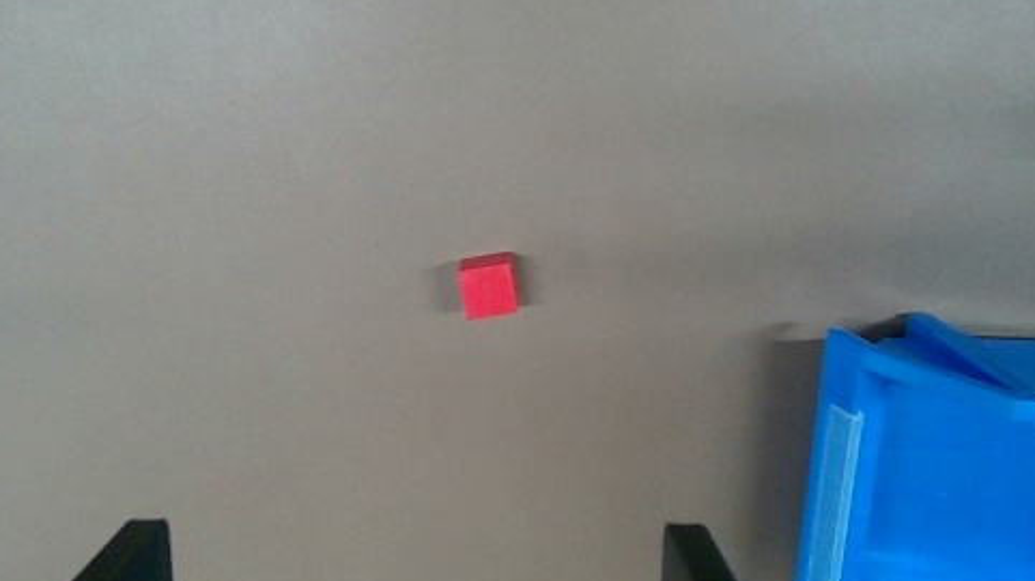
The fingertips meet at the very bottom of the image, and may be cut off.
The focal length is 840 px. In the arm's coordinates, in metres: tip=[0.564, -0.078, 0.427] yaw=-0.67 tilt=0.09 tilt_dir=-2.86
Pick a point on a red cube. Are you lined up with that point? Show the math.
Red cube: at (487, 274)
Where the gripper would land: (490, 248)
Offset right in the image: about -0.001 m
Offset up in the image: about -0.015 m
Image right, in the arm's axes = (cos(yaw), sin(yaw)) = (cos(-0.67), sin(-0.67)) = (0.784, -0.621)
Image up, in the arm's axes = (-sin(yaw), cos(yaw)) = (0.621, 0.784)
Move = offset right * image right + offset up * image up = -0.001 * (0.784, -0.621) + (-0.015) * (0.621, 0.784) = (-0.010, -0.011) m
Target = tip + move = (0.564, -0.078) + (-0.010, -0.011) = (0.554, -0.089) m
Distance to move = sqrt((-0.010)^2 + (-0.011)^2) = 0.015 m
Lined up (within 0.02 m)? 0.015 < 0.02, so yes
